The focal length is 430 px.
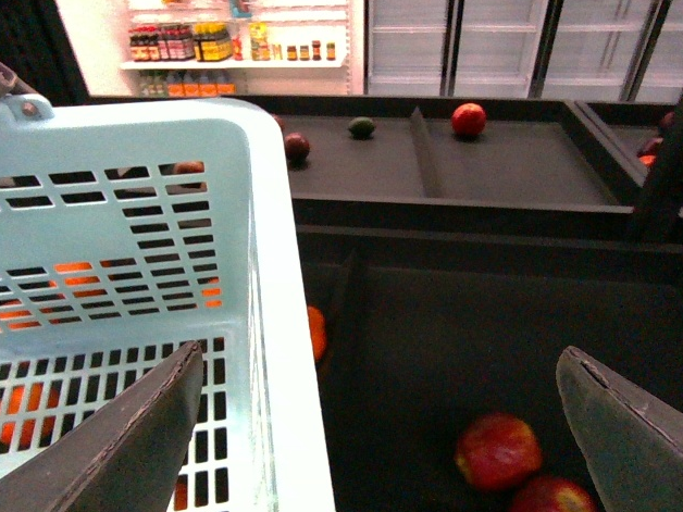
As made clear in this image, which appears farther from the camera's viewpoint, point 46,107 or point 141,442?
point 46,107

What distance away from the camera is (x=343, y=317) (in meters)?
0.594

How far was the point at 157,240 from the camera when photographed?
0.298 m

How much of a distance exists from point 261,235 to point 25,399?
26.2 centimetres

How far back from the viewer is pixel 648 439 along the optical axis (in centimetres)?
7.3

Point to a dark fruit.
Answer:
[297,146]

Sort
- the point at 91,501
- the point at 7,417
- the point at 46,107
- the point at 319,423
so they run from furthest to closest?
1. the point at 7,417
2. the point at 46,107
3. the point at 319,423
4. the point at 91,501

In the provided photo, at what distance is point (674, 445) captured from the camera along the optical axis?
2.70 inches

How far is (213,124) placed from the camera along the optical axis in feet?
0.777

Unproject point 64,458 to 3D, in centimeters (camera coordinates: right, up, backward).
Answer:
(-4.2, -3.1, -6.5)

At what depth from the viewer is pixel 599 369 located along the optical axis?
8.9 cm

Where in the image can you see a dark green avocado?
(363, 126)

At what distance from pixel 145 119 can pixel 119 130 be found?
1.6cm

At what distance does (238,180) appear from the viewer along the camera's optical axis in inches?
10.28

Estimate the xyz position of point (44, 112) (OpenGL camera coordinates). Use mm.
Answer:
(-154, 75, -225)

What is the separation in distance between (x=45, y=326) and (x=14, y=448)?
0.285ft

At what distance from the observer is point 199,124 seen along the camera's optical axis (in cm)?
23.6

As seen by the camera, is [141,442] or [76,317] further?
[76,317]

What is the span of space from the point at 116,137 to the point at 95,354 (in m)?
0.196
